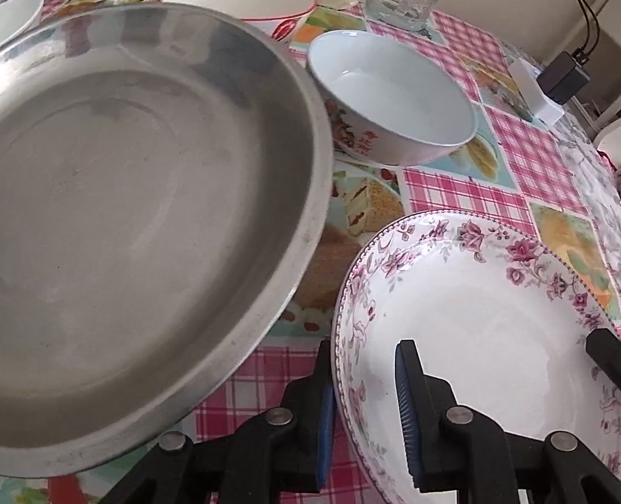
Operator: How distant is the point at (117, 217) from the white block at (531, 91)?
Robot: 48.1 centimetres
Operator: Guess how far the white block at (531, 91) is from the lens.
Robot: 35.8 centimetres
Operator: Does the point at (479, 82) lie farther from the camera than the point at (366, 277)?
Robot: Yes
